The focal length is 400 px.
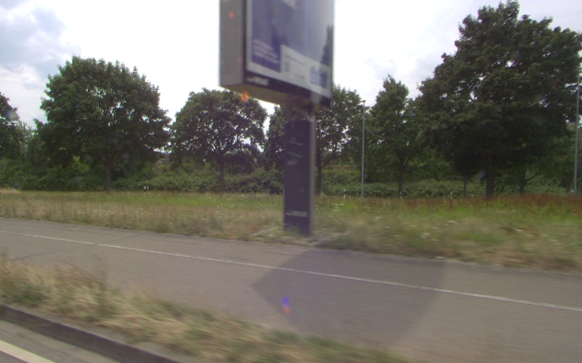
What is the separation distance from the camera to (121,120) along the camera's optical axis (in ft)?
110

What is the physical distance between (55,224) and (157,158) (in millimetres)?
27221

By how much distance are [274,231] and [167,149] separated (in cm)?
3307

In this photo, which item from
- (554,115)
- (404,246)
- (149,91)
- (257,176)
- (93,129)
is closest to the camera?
(404,246)

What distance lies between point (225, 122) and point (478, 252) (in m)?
35.6

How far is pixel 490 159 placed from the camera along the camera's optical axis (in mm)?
33502

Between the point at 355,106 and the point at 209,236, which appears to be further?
the point at 355,106

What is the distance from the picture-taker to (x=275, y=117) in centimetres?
4605

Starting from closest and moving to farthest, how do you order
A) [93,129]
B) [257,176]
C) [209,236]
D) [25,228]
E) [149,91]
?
[209,236] < [25,228] < [93,129] < [149,91] < [257,176]

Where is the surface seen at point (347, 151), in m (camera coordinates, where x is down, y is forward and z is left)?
(-3.35, 46.88, -6.45)

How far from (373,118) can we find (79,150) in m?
35.9

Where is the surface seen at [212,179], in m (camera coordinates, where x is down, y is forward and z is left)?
(-0.32, 69.06, 13.69)

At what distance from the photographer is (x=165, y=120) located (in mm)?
37248

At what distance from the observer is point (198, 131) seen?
39.1 m

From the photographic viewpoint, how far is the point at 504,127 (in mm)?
30771

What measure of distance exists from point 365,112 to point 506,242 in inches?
1629

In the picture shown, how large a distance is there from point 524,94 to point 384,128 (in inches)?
805

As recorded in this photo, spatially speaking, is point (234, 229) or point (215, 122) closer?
point (234, 229)

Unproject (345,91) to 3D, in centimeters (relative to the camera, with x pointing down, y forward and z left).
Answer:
(-930, 4337, -572)

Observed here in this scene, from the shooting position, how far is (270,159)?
4470 centimetres

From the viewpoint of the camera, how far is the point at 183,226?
8963 mm

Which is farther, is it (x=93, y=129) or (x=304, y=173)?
(x=93, y=129)

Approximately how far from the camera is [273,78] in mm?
6611
